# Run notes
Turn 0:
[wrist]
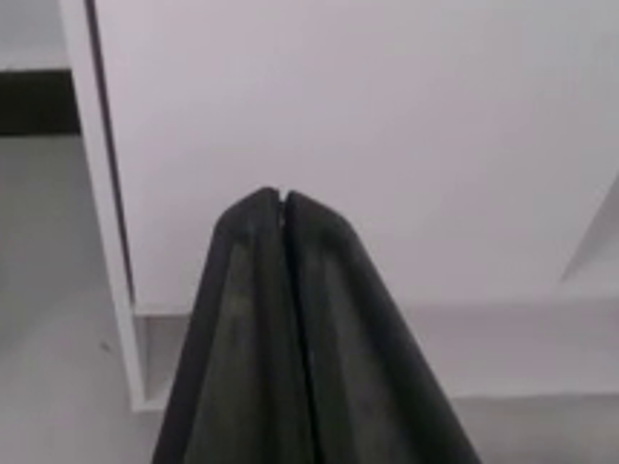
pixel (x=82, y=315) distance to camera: 74.1 centimeters.
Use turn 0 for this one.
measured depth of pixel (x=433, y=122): 48.3 centimeters.
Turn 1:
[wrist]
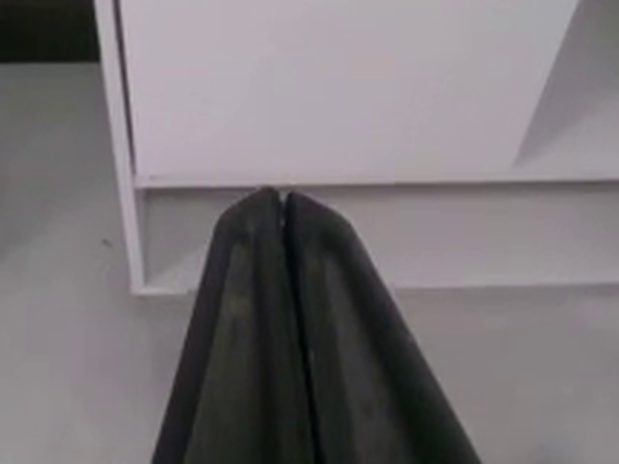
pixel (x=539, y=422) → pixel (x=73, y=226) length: 41.6 centimeters.
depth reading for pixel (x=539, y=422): 75.8 centimeters.
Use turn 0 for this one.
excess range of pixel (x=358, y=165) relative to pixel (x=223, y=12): 9.3 centimeters.
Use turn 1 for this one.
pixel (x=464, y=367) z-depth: 77.6 centimeters.
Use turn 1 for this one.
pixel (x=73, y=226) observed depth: 80.3 centimeters.
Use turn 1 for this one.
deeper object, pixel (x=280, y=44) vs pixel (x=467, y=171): Pixel (x=467, y=171).
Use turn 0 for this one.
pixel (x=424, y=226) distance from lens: 55.2 centimeters.
